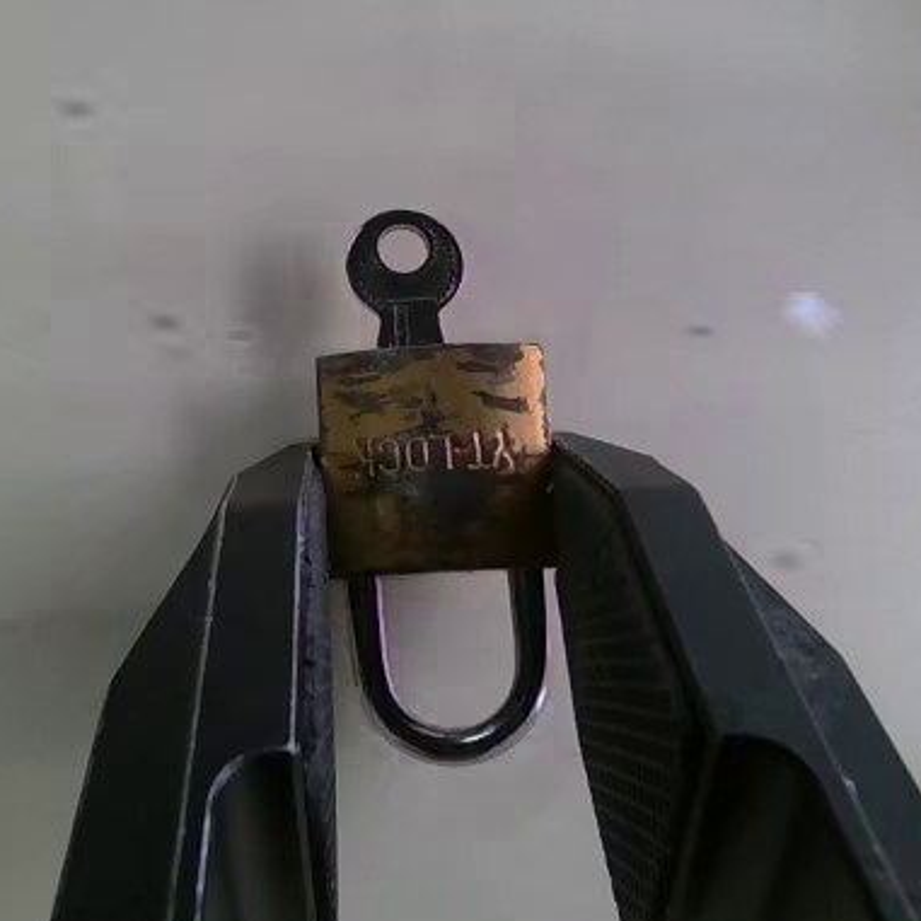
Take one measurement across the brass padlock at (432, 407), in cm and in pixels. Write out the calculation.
True span: about 3.7 cm
Opposite edges: (425, 217), (439, 570)
Apparent span = sqrt((439 - 425)^2 + (570 - 217)^2) = 353 px
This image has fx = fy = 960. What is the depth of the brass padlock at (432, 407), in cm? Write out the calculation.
Depth = focal length * true span / apparent span = 960 * 3.7 / 353 = 10.1 cm
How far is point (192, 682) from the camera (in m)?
0.065
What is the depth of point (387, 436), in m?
0.095
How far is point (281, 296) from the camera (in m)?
0.111
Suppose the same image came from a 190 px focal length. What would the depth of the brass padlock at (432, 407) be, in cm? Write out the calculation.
Depth = focal length * true span / apparent span = 190 * 3.7 / 353 = 2.0 cm
